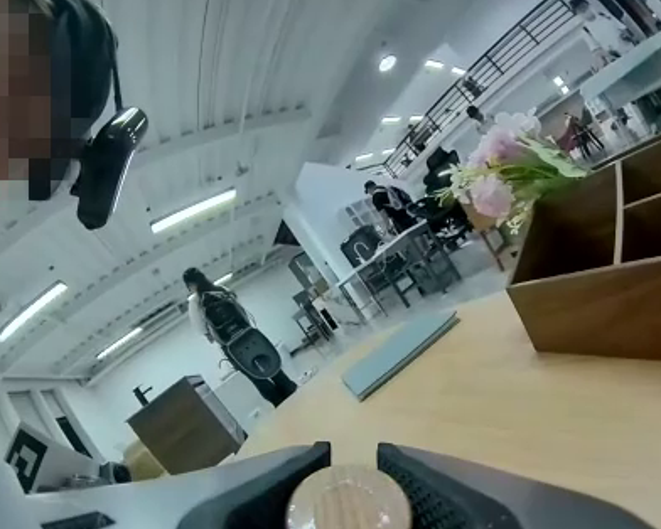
The photo places the spot at pixel <498, 174> at a depth of 0.22 meters.
The spot at pixel <312, 112> sits 3.16 meters from the camera.
Relative to the camera, the spot at pixel <528, 332> sits at a depth of 0.18 meters.
